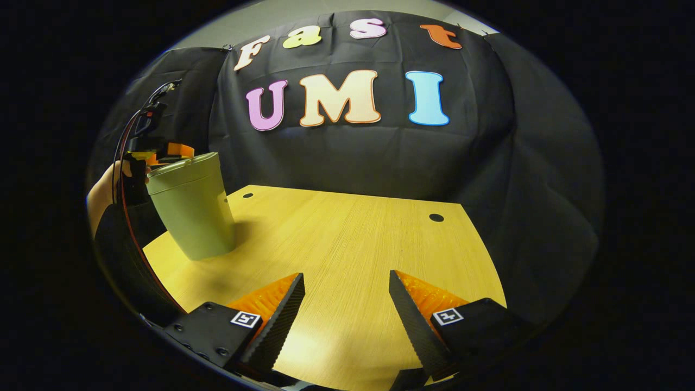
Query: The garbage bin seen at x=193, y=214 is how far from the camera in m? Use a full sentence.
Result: Looking through the camera, the garbage bin seen at x=193, y=214 is about 0.313 m away.
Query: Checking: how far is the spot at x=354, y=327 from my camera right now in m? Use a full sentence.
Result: The camera is separated from the spot at x=354, y=327 by 0.244 m.
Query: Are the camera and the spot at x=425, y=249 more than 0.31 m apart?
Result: yep
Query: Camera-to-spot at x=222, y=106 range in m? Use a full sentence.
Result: The distance between the lens and the spot at x=222, y=106 is 0.733 m.
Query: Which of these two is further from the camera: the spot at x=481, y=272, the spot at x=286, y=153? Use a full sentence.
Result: Depth comparison of the spot at x=481, y=272 and the spot at x=286, y=153: the farther is the spot at x=286, y=153.
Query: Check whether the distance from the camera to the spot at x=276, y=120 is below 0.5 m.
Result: nope
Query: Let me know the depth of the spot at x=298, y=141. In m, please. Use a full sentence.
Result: The range from the camera to the spot at x=298, y=141 is 0.740 m.
